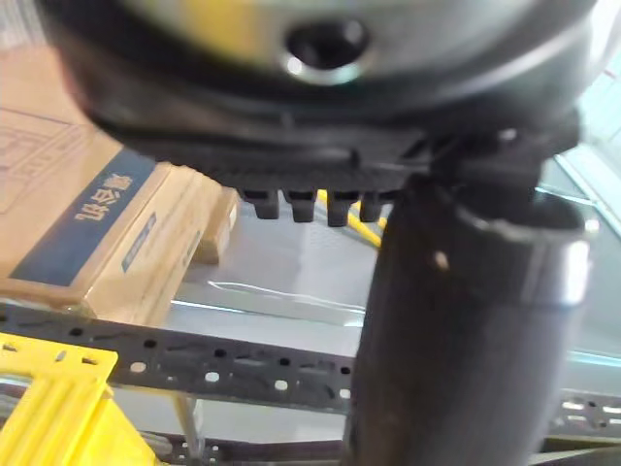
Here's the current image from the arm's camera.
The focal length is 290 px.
1. Taking depth into account, what's the distance between the spot at pixel x=103, y=362 and the spot at pixel x=215, y=445?
431 mm.
2. Taking depth into account, what's the distance between the spot at pixel x=116, y=292 and the spot at pixel x=166, y=260?
199 mm.
3. Taking depth into account, what's the distance between the spot at pixel x=74, y=382 and the spot at pixel x=495, y=370?
296 mm.
4. Compute the depth difference, the spot at pixel x=166, y=260 minus the spot at pixel x=71, y=351.
433 mm.
5. How much larger is the depth of the spot at pixel x=116, y=292 than that of the spot at pixel x=74, y=382?
252 mm.
6. Please report the distance between the lens and the spot at pixel x=215, y=445.
566 mm.
7. Check the photo: how much farther is the spot at pixel x=103, y=362 than the spot at pixel x=495, y=370?
190 mm.
